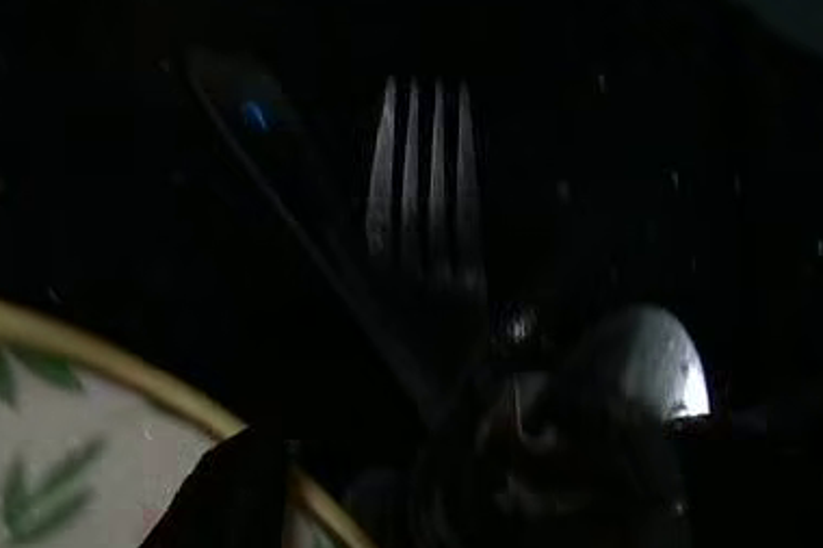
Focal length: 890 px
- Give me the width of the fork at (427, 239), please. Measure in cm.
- 2.2 cm.
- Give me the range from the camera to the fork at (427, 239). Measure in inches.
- 6.5 in.
